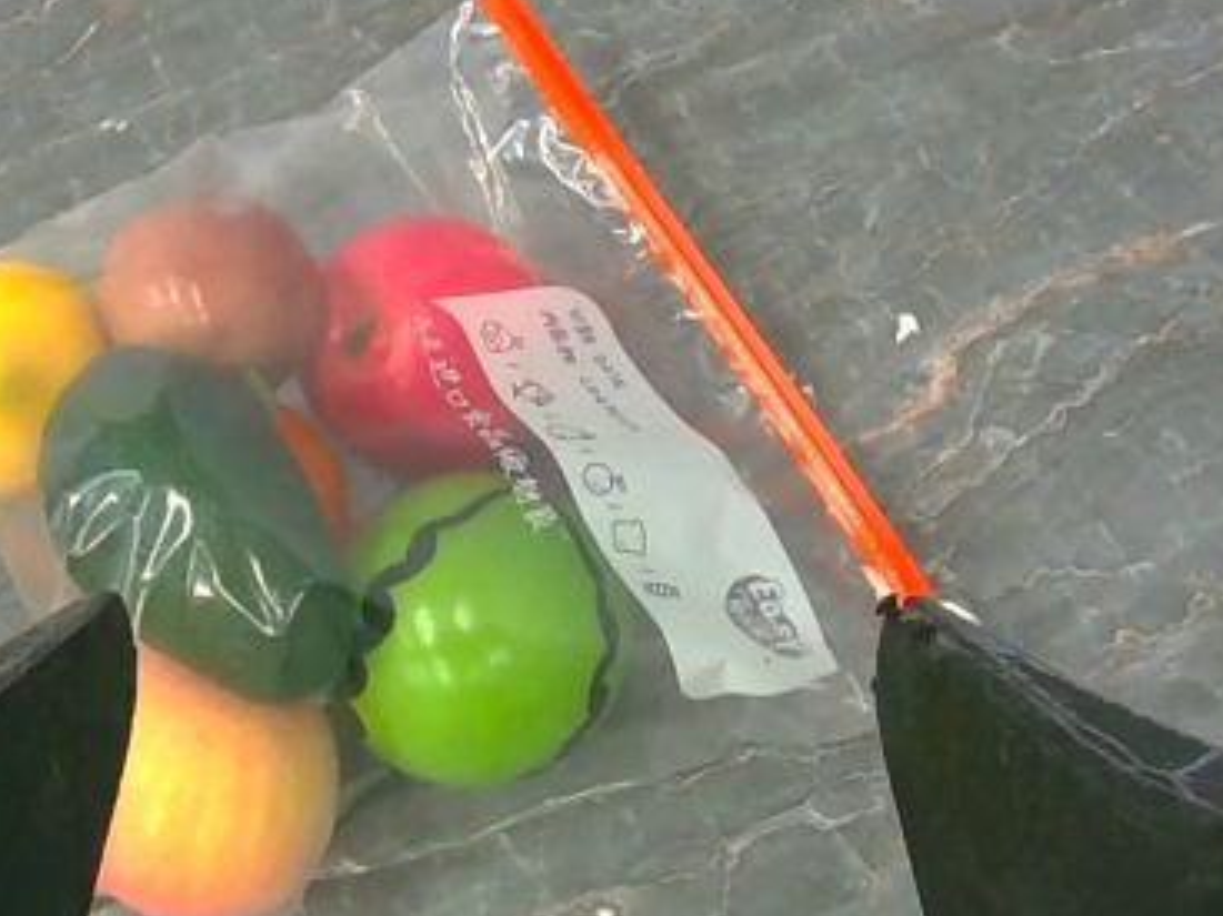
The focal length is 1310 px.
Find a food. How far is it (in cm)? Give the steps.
Pixel: (498, 661)
Endpoints: (493, 477), (493, 781)
Size in pixels = 781 - 477 = 304 px
Real size ≈ 7.7 cm
Distance from the camera = focal length * real size / size in pixels = 1310 * 7.7 / 304 = 33.2 cm
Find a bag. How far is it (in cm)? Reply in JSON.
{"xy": [474, 527], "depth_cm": 32.6}
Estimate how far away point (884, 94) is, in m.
0.460
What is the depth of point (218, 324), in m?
0.343
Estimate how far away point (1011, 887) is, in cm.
11.0
